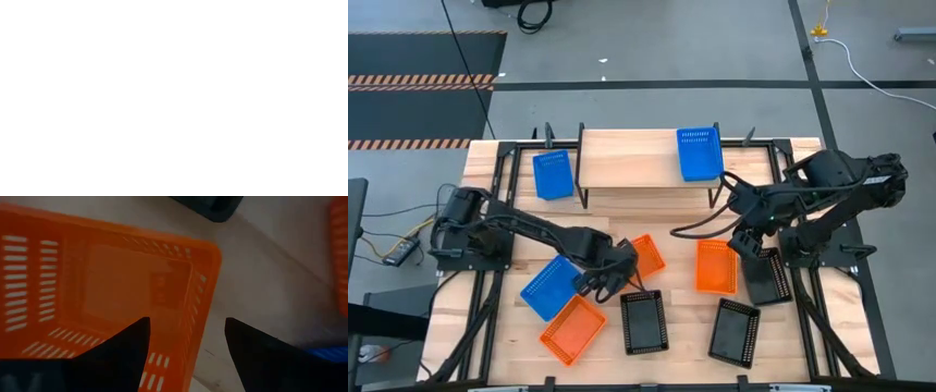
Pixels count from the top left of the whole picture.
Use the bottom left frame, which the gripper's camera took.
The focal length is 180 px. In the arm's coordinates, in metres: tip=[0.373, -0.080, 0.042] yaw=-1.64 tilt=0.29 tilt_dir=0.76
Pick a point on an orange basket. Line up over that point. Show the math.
Orange basket: pixel (104, 288)
Going straight down, the gripper lands at: (196, 314)
Gap right in the image ~ -0.088 m
Gap up in the image ~ 0.017 m
Image right, in the arm's axes = (cos(yaw), sin(yaw)) = (cos(-1.64), sin(-1.64)) = (-0.069, -0.998)
Image up, in the arm's axes = (-sin(yaw), cos(yaw)) = (0.998, -0.069)
Move = gap right * image right + gap up * image up = -0.088 * (-0.069, -0.998) + 0.017 * (0.998, -0.069) = (0.023, 0.087) m
New position = tip + move = (0.373, -0.080) + (0.023, 0.087) = (0.396, 0.007) m
Length of the move = sqrt(0.023**2 + 0.087**2) = 0.090 m
Lined up to begin with (within 0.02 m)? 0.090 >= 0.02, so no
